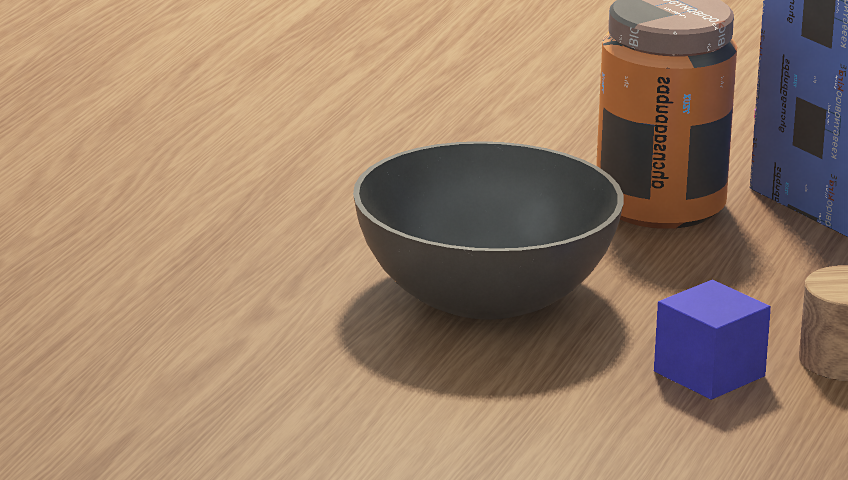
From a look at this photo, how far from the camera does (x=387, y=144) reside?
1.640 meters

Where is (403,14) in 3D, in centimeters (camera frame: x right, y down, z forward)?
(-1.3, -14.5, 183.5)

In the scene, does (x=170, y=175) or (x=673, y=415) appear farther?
(x=170, y=175)

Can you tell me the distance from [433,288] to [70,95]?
380 millimetres

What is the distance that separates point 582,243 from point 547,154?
107 mm

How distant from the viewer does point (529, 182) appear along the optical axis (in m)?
1.500

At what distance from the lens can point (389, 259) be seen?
1.412 meters

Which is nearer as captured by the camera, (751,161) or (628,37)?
(628,37)

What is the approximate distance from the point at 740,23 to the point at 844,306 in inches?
19.47

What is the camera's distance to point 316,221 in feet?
5.057

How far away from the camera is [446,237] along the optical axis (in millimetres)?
1495

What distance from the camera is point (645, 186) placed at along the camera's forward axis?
152.7cm

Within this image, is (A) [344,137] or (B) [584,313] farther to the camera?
(A) [344,137]

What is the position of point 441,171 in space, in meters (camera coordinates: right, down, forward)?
(0.009, -0.036, 1.499)

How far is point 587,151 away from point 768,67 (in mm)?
132

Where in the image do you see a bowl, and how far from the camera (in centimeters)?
[487, 215], 150.2 centimeters

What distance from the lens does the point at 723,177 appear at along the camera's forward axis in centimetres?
154.3

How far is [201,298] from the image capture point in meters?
1.453
